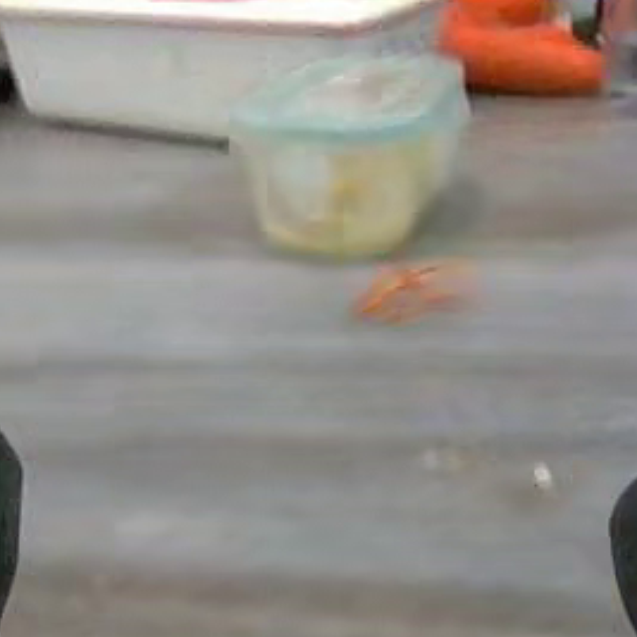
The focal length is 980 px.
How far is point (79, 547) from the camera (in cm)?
17.3
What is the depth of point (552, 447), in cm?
19.0
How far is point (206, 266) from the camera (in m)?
0.28
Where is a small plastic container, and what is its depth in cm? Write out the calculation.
Position in the image: (349, 141)
Opposite edges: (239, 156), (454, 156)
Size in the image = 454 - 239 = 215 px
True size ≈ 6.5 cm
Distance = focal length * true size / size in the image = 980 * 6.5 / 215 = 29.6 cm
